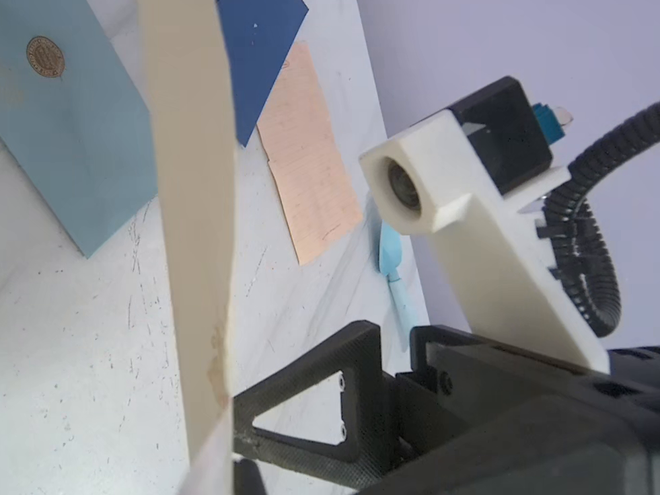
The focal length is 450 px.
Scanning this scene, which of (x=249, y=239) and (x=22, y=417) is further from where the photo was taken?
(x=249, y=239)

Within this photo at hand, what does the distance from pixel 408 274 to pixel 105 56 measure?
0.506 m

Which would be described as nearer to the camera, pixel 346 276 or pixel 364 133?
pixel 346 276

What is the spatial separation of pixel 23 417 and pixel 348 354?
0.188m

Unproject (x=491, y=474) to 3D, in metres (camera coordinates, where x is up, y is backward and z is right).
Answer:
(-0.043, -0.104, 0.032)

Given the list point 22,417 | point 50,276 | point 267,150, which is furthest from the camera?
point 267,150

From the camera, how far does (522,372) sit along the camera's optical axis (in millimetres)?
140

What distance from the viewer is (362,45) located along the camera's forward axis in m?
0.662

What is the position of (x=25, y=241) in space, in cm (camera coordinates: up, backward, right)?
(0.3, -23.9, -18.0)

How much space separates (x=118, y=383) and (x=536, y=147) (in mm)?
266

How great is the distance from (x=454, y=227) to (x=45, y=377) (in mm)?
236

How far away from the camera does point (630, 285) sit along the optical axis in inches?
26.79

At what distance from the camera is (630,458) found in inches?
4.00

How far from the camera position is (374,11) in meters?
0.712

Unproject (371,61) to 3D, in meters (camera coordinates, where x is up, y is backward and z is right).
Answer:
(0.274, -0.731, 0.059)

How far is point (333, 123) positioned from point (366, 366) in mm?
411

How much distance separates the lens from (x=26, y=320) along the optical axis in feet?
0.772

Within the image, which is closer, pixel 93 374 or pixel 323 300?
pixel 93 374

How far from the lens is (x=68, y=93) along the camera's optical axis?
26.9 cm

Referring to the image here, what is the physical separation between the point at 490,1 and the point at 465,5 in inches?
1.19

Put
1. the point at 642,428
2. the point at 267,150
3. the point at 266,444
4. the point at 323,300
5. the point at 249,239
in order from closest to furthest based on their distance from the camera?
the point at 642,428 → the point at 266,444 → the point at 249,239 → the point at 267,150 → the point at 323,300

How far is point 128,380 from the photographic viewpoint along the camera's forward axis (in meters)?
0.290

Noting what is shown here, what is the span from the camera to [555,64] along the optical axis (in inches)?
25.16
